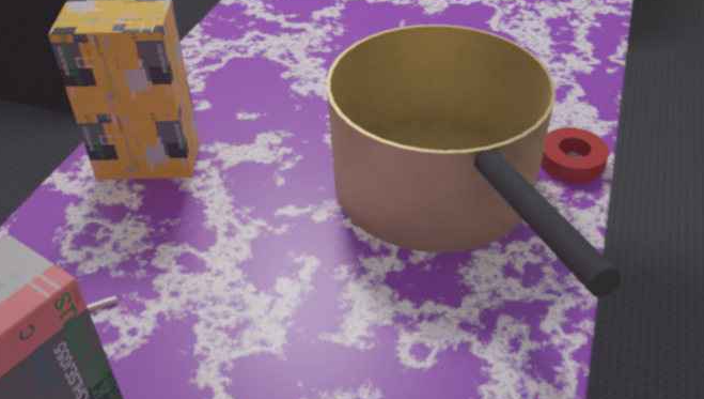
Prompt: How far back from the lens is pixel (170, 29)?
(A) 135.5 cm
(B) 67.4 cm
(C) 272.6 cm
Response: B

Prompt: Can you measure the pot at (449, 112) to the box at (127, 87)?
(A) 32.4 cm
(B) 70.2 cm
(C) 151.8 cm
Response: A

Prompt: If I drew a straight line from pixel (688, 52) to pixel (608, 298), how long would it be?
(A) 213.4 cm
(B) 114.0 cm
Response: B

